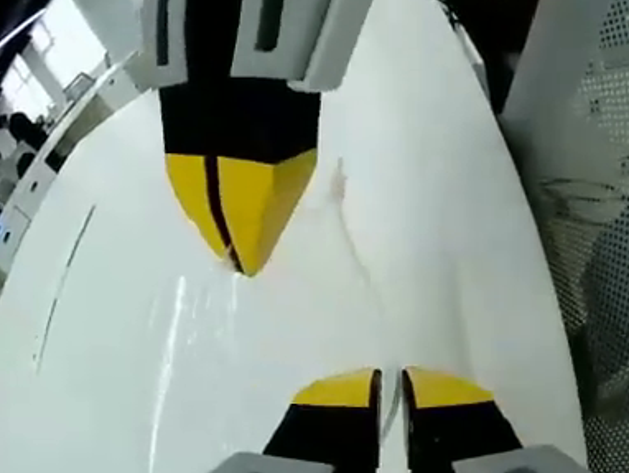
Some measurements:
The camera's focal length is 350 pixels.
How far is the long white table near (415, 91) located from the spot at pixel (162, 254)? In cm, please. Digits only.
28.2
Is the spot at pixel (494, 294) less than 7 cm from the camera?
no
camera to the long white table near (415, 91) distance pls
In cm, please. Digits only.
28.0
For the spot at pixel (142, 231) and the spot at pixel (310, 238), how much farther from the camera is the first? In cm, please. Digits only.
12.6
